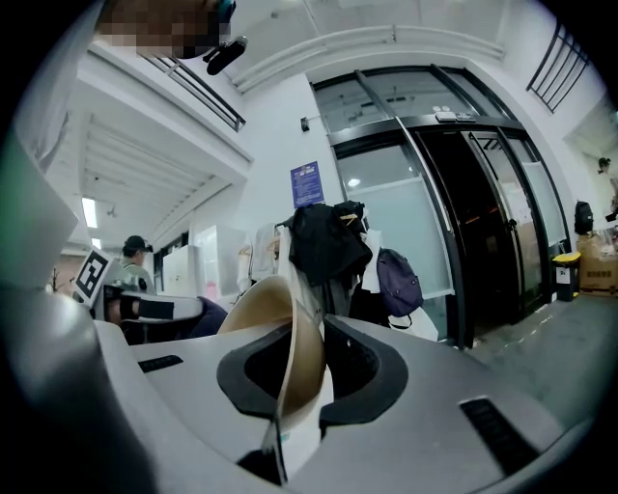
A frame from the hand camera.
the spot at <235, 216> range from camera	1.61 m.
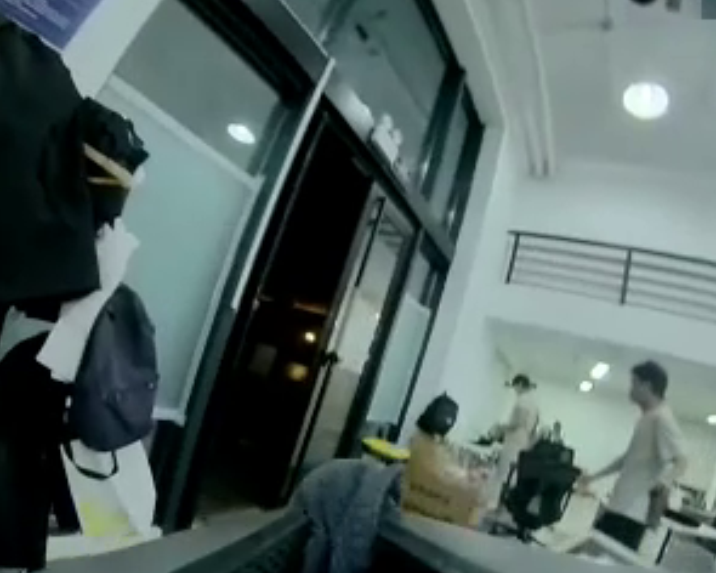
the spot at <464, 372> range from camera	4.28 m.
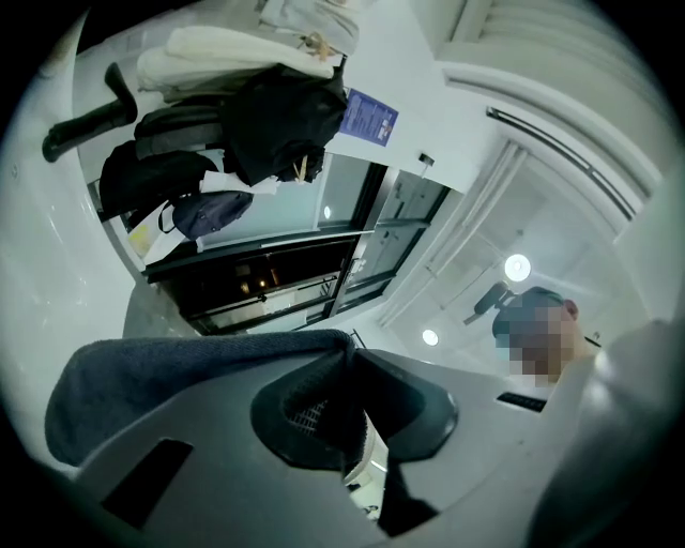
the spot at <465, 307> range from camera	3.55 m.
